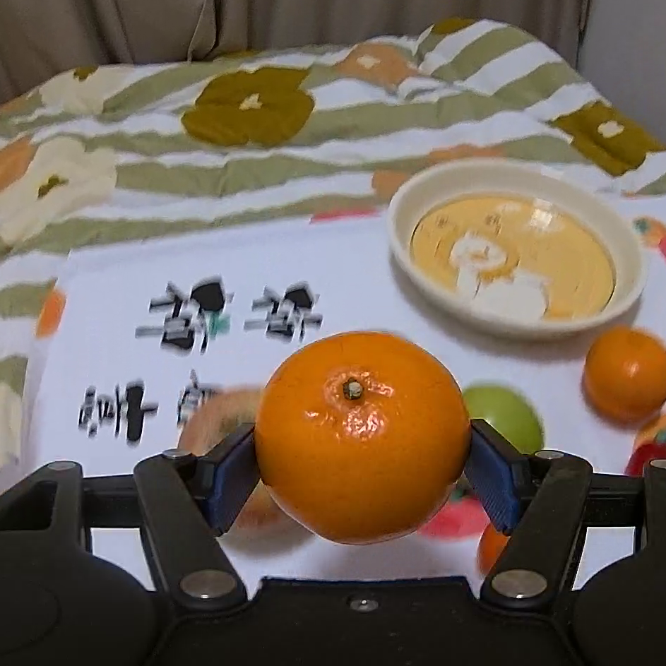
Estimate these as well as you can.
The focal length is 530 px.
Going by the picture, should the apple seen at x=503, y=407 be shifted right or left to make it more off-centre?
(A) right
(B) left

A

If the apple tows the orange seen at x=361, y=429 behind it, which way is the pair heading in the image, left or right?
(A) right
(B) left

A

